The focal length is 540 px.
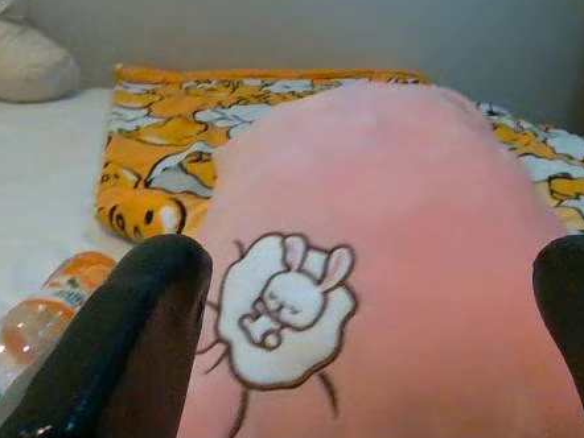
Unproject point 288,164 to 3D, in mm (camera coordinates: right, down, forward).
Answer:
(-2, -34, 333)

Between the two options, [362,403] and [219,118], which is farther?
[219,118]

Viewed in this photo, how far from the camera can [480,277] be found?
0.752 feet

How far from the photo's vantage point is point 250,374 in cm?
22.6

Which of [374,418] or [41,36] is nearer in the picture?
[374,418]

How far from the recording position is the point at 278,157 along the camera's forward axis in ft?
1.137

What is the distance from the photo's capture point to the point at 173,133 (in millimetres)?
881

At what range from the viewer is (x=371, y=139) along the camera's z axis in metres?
0.329

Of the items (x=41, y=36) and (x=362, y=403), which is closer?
(x=362, y=403)

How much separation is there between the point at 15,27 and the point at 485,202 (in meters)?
1.103

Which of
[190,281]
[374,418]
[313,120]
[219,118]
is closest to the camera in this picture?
[190,281]

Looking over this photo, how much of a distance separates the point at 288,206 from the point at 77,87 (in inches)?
39.75

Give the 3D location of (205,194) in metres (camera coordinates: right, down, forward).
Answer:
(-0.105, -0.030, 0.663)

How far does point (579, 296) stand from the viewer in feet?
0.283

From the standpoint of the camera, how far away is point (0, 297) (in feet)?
1.557

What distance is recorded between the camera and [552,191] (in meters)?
0.663

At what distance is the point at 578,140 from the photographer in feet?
2.867

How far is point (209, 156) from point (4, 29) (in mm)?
598

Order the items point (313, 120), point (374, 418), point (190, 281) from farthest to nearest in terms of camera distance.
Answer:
point (313, 120) → point (374, 418) → point (190, 281)

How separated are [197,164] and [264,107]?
34.5 cm

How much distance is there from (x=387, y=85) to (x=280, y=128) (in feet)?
0.353

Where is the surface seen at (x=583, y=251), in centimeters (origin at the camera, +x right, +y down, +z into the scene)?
(5.0, 0.6, 8.7)

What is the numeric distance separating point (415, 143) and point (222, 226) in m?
0.126
